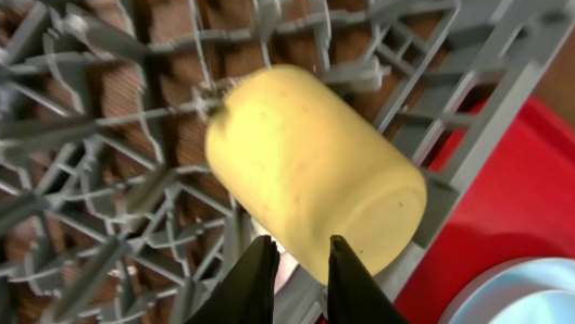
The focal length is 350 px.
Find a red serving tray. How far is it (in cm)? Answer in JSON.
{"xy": [541, 216], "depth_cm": 28.0}
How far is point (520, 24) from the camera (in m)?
0.183
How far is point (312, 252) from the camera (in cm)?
13.1
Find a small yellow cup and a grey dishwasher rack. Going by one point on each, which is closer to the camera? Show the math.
Small yellow cup: at (313, 172), depth ≈ 13.3 cm
Grey dishwasher rack: at (497, 96), depth ≈ 16.2 cm
Comparison: 13.3 < 16.2
Closer: small yellow cup
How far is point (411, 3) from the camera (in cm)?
18.3
